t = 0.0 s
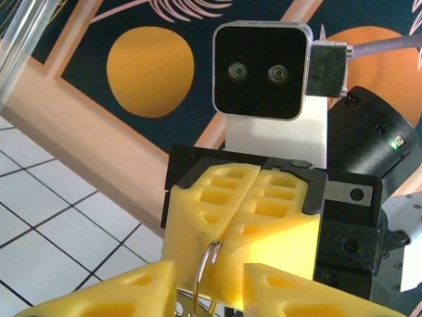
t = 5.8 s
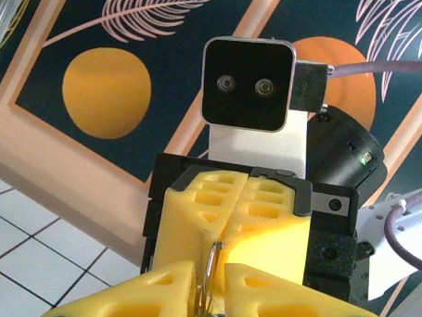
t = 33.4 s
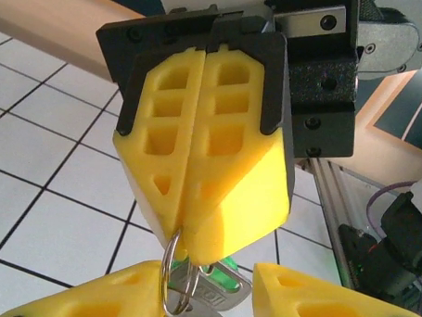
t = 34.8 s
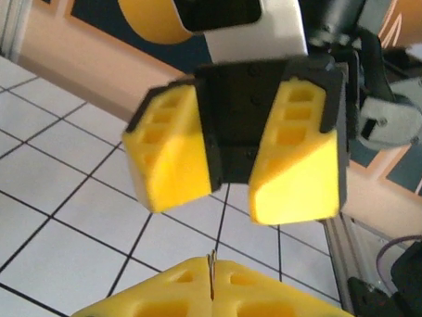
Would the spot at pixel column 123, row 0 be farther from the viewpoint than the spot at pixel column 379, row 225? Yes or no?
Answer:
No.
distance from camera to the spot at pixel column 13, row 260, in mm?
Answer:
350
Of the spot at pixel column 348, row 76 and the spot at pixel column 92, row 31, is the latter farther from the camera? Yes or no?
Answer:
Yes.
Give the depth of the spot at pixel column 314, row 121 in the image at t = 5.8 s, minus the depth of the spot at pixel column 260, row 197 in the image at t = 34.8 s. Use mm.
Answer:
136
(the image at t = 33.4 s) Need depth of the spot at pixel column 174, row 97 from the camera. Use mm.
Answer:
112
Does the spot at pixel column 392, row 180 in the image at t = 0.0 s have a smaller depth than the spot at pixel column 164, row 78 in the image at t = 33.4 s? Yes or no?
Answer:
No.
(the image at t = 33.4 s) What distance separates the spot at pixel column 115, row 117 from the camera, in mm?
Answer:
571
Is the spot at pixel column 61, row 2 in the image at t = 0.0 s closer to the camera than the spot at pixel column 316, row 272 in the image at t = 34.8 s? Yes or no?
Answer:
No.
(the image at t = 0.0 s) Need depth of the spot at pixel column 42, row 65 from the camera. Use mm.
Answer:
739
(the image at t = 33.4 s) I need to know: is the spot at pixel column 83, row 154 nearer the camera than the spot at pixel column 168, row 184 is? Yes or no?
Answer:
No.
